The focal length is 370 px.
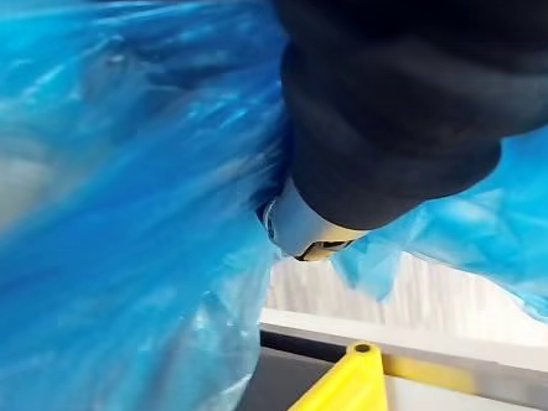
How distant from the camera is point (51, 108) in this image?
0.101 metres

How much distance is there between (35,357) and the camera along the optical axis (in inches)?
4.86

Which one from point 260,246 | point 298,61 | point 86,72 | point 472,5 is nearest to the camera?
point 472,5

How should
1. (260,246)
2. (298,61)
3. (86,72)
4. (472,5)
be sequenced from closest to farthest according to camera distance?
1. (472,5)
2. (298,61)
3. (86,72)
4. (260,246)

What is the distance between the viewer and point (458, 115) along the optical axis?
63 mm

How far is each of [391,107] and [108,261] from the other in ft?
0.319

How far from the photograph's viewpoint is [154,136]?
0.113 m

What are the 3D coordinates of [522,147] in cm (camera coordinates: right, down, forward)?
(7.8, -1.8, 11.1)

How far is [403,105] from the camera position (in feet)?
0.210

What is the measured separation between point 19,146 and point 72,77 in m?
0.022

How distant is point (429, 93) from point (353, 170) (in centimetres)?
2.8

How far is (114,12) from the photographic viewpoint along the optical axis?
9.8 centimetres

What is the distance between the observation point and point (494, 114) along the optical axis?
0.062 metres

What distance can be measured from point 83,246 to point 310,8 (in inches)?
3.72

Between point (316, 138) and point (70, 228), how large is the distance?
76mm

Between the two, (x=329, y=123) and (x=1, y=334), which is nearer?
(x=329, y=123)

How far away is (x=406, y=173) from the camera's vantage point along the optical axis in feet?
0.268

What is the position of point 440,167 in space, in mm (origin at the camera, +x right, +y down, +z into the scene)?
(36, -8, 79)

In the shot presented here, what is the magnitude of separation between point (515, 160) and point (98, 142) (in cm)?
12.5

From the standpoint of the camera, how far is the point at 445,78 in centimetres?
5.7

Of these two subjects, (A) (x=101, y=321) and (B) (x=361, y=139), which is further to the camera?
(A) (x=101, y=321)

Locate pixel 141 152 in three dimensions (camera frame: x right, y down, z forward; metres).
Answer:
(-0.038, -0.016, 0.113)

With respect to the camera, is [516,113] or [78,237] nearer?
[516,113]
